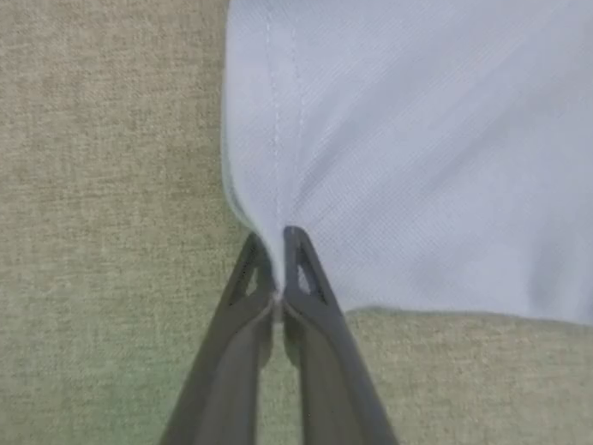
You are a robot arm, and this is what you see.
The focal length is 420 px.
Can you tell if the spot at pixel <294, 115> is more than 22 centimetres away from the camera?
No.

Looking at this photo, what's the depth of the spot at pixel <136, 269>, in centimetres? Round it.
11 centimetres.

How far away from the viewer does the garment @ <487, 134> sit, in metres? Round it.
0.12 metres.

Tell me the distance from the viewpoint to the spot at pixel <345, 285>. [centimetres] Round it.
11 centimetres.

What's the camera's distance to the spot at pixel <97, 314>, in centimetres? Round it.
11 centimetres.

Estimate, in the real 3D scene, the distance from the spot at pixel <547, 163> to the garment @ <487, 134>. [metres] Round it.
0.02 metres.

